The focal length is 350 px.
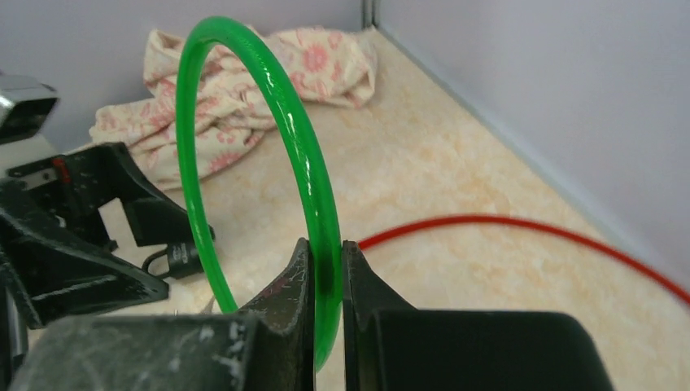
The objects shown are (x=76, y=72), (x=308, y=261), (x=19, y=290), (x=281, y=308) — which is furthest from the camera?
(x=76, y=72)

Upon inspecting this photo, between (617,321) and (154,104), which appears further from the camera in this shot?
(154,104)

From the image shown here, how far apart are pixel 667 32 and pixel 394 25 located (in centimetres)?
46.8

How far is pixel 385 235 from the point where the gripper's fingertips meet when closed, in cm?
33.2

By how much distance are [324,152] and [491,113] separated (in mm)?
288

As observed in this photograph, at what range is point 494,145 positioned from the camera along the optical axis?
55.9 centimetres

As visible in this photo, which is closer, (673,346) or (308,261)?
(308,261)

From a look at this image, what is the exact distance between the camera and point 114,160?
0.306 metres

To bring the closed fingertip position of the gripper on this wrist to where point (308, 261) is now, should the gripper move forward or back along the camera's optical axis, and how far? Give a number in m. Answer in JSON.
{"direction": "back", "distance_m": 0.034}

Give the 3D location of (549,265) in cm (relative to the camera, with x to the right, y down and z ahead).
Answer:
(26.5, 8.7, 45.2)

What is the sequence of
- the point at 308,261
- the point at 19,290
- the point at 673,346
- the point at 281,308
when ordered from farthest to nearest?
the point at 673,346
the point at 19,290
the point at 308,261
the point at 281,308

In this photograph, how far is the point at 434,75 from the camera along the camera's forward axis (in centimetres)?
65.3

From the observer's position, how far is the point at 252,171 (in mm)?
551

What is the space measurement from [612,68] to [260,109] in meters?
0.459

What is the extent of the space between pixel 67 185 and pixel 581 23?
547mm

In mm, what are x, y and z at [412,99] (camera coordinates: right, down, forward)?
(118, -172, 618)

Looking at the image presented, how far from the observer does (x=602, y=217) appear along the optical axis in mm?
489

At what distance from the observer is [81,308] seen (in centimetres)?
23.8

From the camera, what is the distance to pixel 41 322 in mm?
225

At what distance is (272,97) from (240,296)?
378mm

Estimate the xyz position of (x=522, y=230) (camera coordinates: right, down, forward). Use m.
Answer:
(0.243, 0.045, 0.479)

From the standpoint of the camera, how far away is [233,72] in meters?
0.575

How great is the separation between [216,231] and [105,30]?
36.2cm

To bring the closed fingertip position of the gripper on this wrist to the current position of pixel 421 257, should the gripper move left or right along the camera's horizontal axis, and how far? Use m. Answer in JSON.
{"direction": "right", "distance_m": 0.104}

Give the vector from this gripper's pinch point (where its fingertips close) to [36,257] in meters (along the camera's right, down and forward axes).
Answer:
(-0.192, 0.018, 0.072)

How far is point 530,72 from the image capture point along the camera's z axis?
0.493 m
